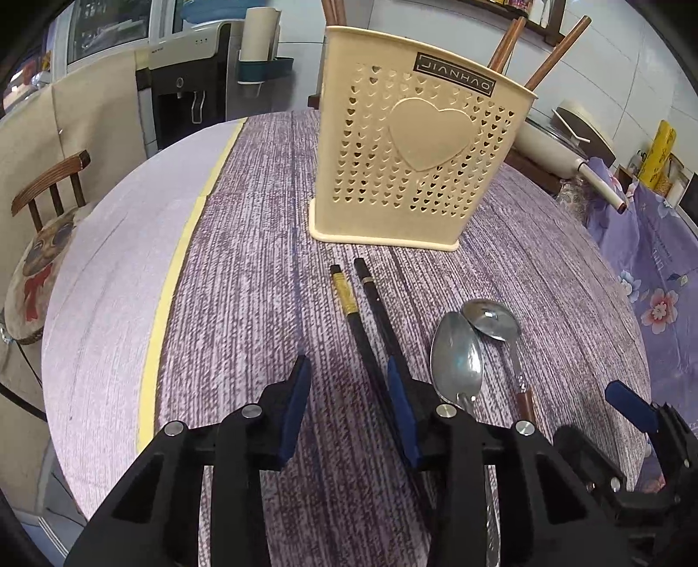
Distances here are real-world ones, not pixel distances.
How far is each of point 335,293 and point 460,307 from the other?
0.296 feet

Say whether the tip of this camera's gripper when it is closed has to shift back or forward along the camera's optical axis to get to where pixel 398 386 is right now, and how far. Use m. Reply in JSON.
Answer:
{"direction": "back", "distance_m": 0.031}

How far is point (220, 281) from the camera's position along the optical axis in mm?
163

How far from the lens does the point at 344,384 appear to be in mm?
135

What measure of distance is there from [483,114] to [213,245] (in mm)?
208

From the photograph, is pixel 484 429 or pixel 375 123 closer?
pixel 484 429

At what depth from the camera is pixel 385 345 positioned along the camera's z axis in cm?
15.3

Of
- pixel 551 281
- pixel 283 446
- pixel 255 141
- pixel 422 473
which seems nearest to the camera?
pixel 283 446

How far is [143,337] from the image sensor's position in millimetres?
126

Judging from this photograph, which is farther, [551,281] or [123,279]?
[551,281]

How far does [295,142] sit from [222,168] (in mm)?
119

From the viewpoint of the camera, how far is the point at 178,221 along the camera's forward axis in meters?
0.19

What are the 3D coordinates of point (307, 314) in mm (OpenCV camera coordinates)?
(-25, 13, 159)

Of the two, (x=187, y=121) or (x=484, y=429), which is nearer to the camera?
(x=484, y=429)

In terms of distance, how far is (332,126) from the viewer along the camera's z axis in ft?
0.43

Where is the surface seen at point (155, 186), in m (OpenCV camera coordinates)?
(-0.218, -0.120, 0.225)

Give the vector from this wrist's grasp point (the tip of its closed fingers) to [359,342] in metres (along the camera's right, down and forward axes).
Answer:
(0.006, -0.007, 0.019)

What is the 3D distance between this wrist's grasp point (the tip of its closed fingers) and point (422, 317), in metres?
0.07

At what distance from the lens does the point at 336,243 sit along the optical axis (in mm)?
203

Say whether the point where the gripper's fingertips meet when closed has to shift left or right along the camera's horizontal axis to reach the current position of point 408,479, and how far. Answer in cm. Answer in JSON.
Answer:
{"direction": "right", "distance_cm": 2.9}

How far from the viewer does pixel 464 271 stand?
0.21 meters

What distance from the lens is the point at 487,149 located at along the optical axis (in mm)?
144

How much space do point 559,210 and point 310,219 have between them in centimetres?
48.1

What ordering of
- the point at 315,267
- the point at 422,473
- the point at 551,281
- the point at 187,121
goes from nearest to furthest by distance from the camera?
the point at 422,473, the point at 315,267, the point at 551,281, the point at 187,121

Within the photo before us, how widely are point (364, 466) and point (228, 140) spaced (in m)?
0.41

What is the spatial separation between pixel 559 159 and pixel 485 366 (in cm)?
72.3

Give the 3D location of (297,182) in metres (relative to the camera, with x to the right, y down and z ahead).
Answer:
(-0.053, -0.112, 0.252)
